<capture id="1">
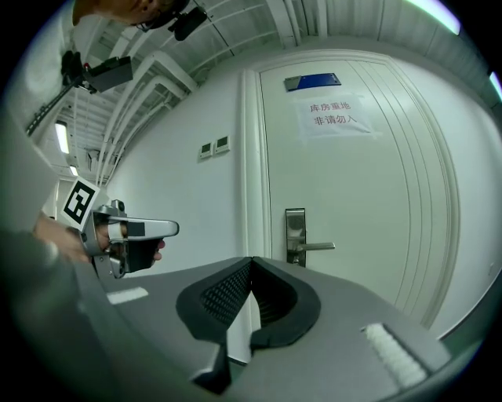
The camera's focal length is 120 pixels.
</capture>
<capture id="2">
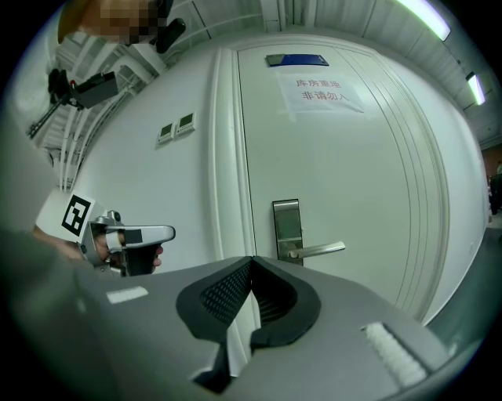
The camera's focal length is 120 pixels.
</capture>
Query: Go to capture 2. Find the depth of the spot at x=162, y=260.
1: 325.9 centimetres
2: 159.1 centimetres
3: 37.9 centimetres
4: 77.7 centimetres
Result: 3
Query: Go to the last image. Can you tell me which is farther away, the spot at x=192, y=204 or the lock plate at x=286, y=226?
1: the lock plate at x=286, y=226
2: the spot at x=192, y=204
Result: 2
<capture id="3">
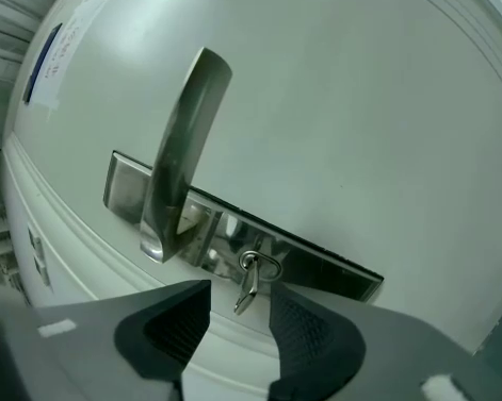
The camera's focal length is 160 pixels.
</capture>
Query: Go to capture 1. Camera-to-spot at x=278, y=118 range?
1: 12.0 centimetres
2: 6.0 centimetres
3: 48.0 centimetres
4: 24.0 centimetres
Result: 3
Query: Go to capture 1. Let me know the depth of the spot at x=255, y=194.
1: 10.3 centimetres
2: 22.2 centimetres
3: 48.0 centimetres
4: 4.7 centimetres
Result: 3
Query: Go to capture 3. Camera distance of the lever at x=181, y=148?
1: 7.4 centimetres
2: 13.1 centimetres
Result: 1
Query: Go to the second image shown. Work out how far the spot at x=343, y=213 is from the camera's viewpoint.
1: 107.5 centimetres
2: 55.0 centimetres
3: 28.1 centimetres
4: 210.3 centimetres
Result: 3
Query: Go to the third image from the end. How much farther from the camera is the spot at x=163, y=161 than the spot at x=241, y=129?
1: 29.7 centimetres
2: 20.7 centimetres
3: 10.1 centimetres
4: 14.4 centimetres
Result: 1
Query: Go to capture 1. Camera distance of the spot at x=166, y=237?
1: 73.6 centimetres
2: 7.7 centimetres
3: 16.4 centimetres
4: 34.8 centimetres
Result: 1
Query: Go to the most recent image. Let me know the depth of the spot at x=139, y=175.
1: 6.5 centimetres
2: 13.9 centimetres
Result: 2
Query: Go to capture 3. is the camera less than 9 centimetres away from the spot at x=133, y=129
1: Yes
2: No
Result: 2
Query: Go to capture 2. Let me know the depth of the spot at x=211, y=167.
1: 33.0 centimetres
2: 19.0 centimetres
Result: 1
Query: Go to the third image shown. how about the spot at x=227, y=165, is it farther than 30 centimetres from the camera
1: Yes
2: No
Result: 2
